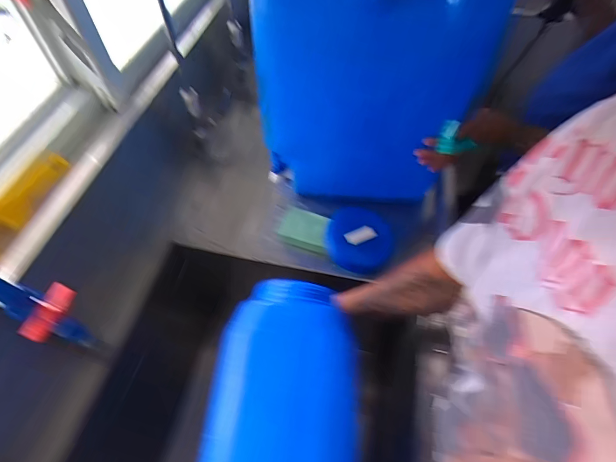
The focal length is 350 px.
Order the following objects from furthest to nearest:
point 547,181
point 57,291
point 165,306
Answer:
point 165,306
point 57,291
point 547,181

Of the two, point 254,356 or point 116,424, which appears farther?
point 116,424

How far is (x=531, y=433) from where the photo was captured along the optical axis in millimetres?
248

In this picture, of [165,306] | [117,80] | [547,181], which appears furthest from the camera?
[165,306]

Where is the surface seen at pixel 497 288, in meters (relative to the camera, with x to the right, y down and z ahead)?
(0.165, 0.050, 0.307)

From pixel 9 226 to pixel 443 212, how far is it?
0.758 m

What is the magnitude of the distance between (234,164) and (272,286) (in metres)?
0.465

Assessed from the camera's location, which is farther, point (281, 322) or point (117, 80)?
point (117, 80)

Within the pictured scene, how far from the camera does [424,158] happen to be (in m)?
0.580

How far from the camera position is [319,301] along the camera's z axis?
463 millimetres

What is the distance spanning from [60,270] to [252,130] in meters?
0.529

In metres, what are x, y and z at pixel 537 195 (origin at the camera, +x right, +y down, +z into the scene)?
(0.164, -0.025, 0.251)

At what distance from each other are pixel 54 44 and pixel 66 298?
0.421m

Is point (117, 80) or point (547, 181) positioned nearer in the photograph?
point (547, 181)

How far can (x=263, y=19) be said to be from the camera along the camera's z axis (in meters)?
0.443

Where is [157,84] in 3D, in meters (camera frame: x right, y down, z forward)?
(-0.279, -0.271, 0.654)

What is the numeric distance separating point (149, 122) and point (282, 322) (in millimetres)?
506

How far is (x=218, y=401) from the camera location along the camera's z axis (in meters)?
0.416

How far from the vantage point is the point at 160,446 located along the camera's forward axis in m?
0.721

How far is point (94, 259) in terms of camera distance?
75.9 cm

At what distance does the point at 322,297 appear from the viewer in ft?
1.548

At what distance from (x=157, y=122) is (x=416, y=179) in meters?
0.526

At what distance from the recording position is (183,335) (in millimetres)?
845
